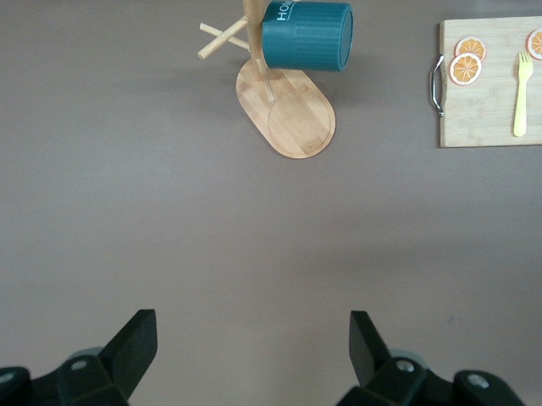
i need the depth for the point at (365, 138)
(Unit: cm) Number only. 64.2
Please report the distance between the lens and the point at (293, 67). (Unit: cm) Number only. 43.5
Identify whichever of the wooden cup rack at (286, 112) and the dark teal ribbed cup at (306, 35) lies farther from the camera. wooden cup rack
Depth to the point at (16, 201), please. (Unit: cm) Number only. 63.4
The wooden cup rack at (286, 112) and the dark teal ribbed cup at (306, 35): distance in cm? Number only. 23.8
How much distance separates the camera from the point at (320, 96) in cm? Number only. 62.5
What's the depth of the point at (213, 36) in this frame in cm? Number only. 62.3
